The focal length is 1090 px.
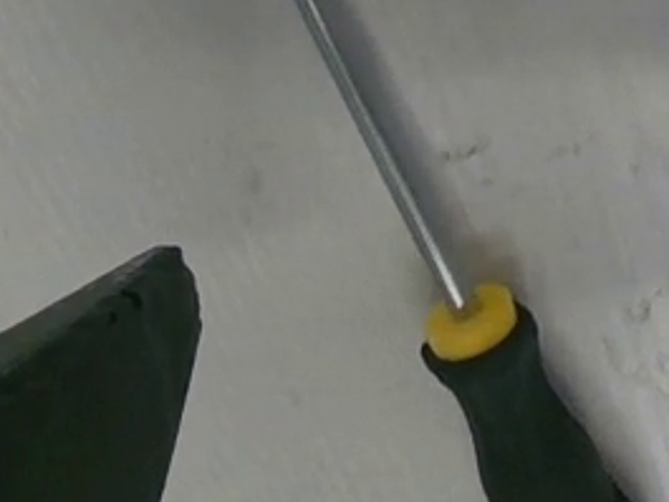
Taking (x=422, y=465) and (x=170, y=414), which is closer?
(x=170, y=414)

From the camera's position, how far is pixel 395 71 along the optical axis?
0.180 m

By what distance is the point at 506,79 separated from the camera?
7.02 inches

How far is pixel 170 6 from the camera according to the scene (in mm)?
179

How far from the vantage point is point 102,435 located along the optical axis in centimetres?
12.1

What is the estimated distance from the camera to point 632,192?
0.615 ft

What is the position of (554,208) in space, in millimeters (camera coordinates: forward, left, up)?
(191, -39, 8)

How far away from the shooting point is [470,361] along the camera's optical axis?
0.199 metres

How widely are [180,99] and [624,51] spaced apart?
7.5 cm

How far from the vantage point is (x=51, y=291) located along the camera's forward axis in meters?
0.214

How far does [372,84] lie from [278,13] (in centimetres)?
1.9

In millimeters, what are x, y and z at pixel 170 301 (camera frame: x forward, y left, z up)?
(142, 20, -6)

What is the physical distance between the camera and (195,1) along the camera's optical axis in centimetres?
17.9

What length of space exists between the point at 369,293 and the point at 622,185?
2.01 inches

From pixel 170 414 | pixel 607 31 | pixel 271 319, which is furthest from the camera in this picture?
pixel 271 319

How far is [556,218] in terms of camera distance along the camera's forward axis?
0.192 metres

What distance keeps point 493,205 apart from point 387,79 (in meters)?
0.030

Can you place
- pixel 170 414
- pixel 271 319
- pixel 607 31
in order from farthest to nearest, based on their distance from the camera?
1. pixel 271 319
2. pixel 607 31
3. pixel 170 414

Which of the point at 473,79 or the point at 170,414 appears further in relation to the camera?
the point at 473,79

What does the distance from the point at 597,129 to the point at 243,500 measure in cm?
11.0

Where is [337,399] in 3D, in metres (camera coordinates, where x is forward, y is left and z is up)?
(0.220, -0.001, -0.029)
